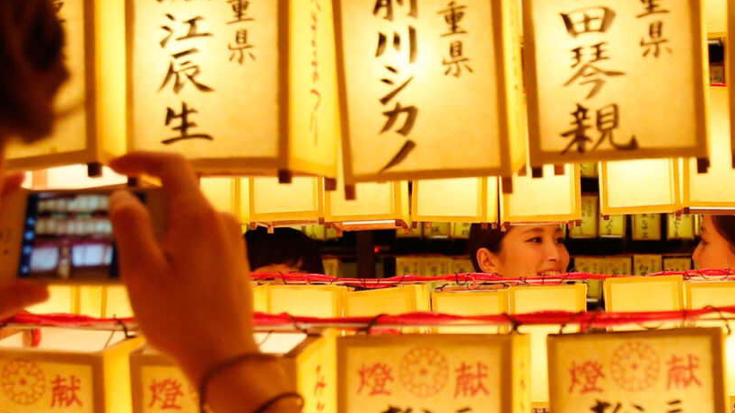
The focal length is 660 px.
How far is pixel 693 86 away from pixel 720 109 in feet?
4.59

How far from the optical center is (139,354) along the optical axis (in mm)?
1736

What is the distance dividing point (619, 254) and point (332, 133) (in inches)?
262

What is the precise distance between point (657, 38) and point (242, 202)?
2045 millimetres

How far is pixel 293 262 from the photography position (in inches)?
207

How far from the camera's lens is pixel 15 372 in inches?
70.4

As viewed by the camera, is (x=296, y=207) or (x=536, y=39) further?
(x=296, y=207)

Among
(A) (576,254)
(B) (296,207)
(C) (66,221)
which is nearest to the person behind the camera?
(C) (66,221)

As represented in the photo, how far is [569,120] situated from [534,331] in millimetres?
1427

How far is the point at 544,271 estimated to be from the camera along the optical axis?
190 inches

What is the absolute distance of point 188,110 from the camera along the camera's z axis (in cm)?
173

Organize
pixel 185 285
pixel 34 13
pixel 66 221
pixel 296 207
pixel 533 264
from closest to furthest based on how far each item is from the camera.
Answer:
pixel 34 13, pixel 185 285, pixel 66 221, pixel 296 207, pixel 533 264

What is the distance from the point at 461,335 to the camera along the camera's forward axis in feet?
5.53

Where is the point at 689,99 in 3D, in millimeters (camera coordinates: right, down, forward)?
(786, -261, 1623)

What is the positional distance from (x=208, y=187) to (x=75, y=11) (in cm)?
154

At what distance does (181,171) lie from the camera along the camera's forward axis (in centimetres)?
105

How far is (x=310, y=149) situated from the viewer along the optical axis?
5.97 ft

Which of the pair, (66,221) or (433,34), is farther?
(433,34)

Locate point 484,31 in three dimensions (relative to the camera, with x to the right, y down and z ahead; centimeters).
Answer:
(30, -44, 171)

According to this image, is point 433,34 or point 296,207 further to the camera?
point 296,207

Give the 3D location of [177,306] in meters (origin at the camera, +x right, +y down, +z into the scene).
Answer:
(-0.27, 0.14, 0.95)

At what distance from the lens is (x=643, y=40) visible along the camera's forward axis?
166 centimetres

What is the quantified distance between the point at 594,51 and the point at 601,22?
2.9 inches
